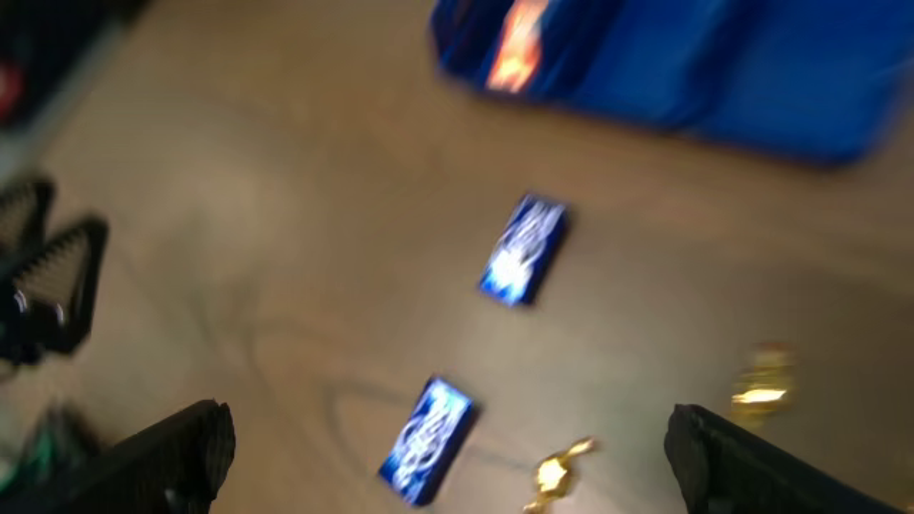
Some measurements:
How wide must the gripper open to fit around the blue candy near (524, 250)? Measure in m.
The blue candy near (524, 250): about 0.039m.

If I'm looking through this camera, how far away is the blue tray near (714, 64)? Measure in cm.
About 30.6cm.

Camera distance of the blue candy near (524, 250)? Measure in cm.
32.6cm or so.

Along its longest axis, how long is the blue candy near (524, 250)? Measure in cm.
Looks like 8.1cm.

